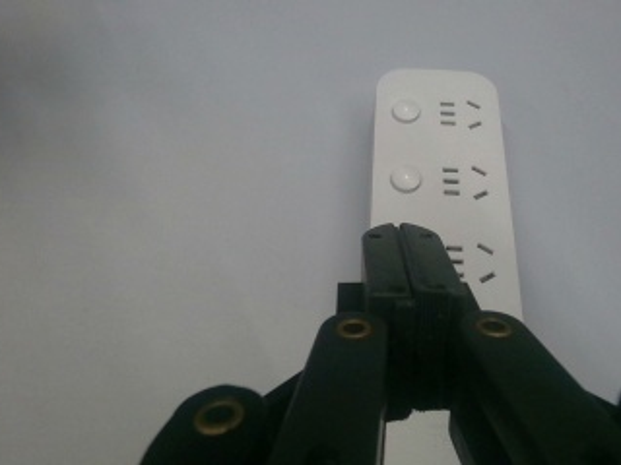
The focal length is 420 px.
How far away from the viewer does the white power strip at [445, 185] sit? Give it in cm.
The camera is 19.9cm from the white power strip at [445, 185].
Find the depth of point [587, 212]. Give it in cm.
Around 22.1cm.
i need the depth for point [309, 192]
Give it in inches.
I'd estimate 9.5in.
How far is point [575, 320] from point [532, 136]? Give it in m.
0.113m
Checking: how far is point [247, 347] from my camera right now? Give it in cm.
20.7cm, roughly.
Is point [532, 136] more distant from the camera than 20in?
No.
